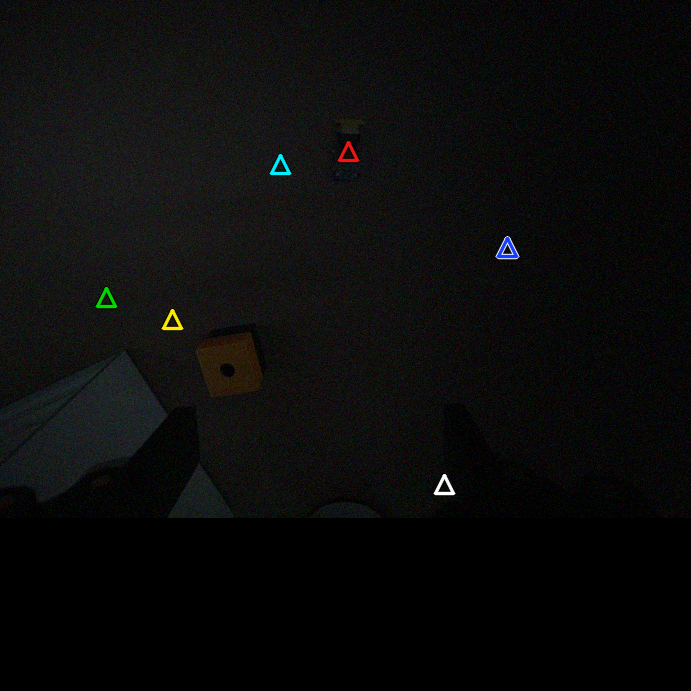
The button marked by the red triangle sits 0.530 metres from the camera.
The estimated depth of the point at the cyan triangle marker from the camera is 0.562 metres.
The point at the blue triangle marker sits 0.585 metres from the camera.
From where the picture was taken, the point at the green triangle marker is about 0.618 metres away.
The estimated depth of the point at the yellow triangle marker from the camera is 0.626 metres.
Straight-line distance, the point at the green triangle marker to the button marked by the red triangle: 0.418 metres.
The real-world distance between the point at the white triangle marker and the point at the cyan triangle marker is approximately 0.582 metres.
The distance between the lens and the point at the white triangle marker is 0.699 metres.
